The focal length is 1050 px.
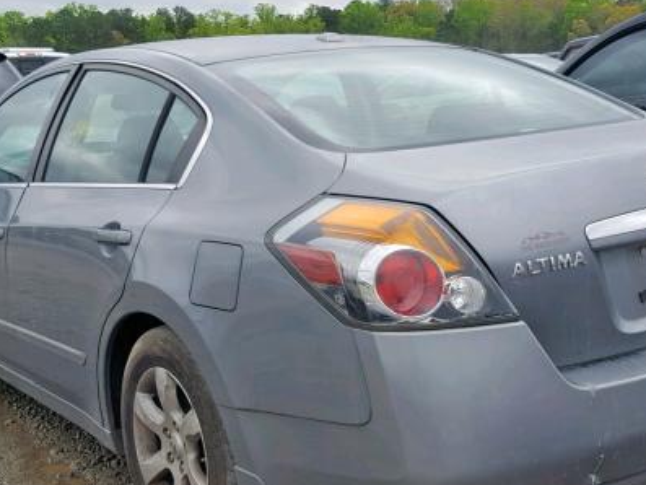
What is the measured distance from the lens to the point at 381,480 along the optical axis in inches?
90.7

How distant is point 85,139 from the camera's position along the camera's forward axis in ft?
12.1

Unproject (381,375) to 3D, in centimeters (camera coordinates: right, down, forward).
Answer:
(13, 29, 226)

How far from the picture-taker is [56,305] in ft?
11.5

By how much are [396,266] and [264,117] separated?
29.2 inches

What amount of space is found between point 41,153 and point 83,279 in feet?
2.60

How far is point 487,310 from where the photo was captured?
2.30 m

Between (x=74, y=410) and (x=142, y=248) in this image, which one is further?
(x=74, y=410)

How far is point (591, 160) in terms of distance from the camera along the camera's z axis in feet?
8.51

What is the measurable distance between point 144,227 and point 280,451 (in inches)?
33.6

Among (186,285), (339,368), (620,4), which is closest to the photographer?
(339,368)

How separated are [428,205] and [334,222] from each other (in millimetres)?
222

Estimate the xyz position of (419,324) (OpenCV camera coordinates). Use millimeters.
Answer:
(209, 179, 2268)

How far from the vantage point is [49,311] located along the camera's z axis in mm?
3570

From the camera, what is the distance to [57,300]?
3493 mm

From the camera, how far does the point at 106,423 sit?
3329 millimetres

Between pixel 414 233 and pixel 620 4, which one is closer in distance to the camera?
pixel 414 233

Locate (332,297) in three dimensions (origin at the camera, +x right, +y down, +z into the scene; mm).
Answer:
(22, 122, 2343)

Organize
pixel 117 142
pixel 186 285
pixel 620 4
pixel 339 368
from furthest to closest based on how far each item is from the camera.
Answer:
pixel 620 4, pixel 117 142, pixel 186 285, pixel 339 368

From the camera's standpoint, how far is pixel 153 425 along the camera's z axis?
120 inches

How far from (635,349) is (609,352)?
88 millimetres

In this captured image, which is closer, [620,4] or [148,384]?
[148,384]

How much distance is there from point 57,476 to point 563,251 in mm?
2218
